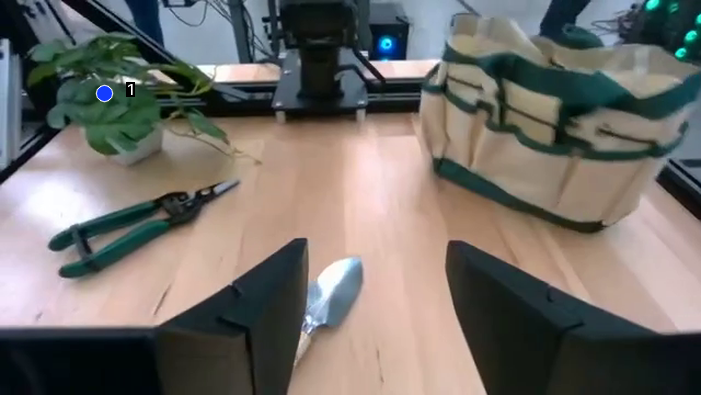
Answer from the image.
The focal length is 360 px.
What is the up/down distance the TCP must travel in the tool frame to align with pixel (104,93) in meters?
The vertical component of pixel (104,93)'s offset from the gripper axis, in the wrist image, is 0.031 metres up.
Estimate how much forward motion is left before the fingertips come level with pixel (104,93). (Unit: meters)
Measured along the approach axis, the fingertips are short of pixel (104,93) by 0.237 metres.
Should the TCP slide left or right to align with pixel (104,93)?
Relative to the gripper, pixel (104,93) is on the left.
